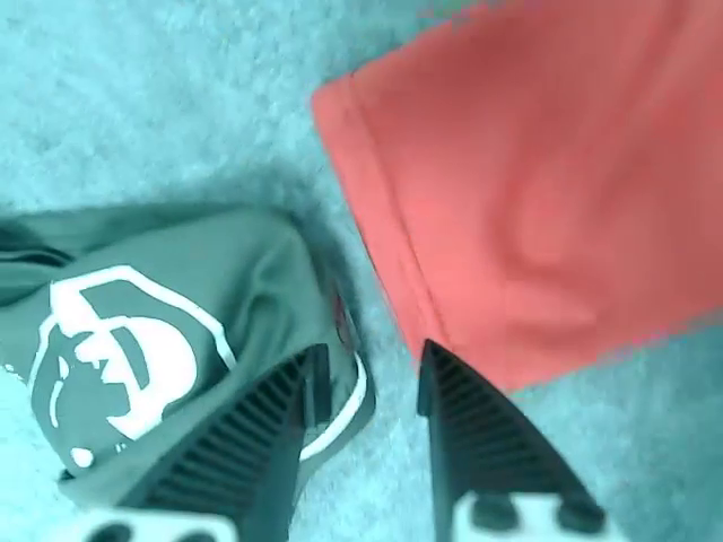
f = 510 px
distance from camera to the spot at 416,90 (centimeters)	20.6
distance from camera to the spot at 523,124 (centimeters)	20.2
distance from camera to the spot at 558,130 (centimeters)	20.1
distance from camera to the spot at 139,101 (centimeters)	22.9
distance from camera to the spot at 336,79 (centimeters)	21.3
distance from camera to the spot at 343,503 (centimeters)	25.3
